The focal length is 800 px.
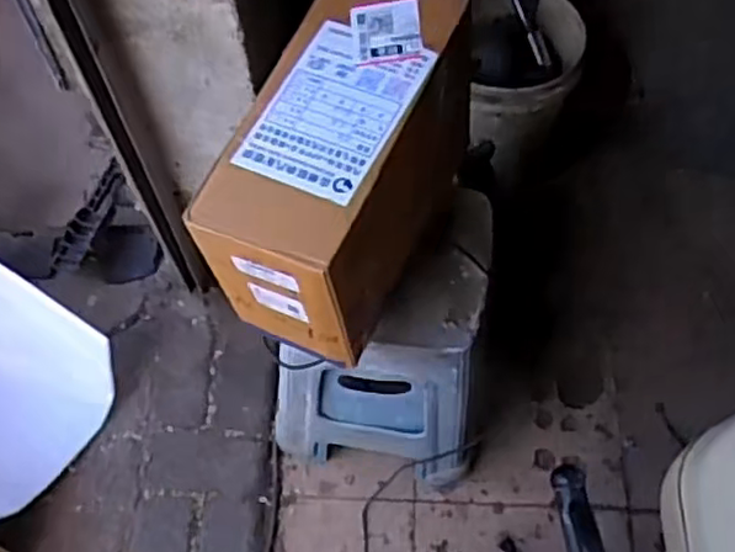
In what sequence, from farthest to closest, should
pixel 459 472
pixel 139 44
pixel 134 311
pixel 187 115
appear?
1. pixel 134 311
2. pixel 459 472
3. pixel 187 115
4. pixel 139 44

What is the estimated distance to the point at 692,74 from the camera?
219.7 centimetres

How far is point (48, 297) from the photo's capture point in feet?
5.147

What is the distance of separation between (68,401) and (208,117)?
639 mm

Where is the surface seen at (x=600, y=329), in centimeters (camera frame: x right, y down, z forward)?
(46.6, 10.9, 161.6)

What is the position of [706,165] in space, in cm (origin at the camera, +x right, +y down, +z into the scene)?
(76.7, -24.7, 186.7)

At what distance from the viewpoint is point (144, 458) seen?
58.04 inches

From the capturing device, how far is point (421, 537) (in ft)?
4.698

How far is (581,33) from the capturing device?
160.1cm

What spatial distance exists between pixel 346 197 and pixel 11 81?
5.040 feet

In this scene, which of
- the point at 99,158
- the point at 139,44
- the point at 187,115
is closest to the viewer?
the point at 139,44

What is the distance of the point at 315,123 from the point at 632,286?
101.4cm

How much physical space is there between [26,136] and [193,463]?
0.935 metres

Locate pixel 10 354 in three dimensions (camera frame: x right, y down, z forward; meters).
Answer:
(-0.693, 0.152, 1.516)

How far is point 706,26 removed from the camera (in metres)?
2.255

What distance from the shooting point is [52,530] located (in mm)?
1426

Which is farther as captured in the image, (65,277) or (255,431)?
(65,277)

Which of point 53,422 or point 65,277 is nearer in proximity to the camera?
point 53,422

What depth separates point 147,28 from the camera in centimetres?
110.0

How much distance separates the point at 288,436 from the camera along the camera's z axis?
150.2 centimetres

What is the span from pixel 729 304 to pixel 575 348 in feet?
1.141

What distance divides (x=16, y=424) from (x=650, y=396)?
1.217 m

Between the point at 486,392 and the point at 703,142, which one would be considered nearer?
the point at 486,392
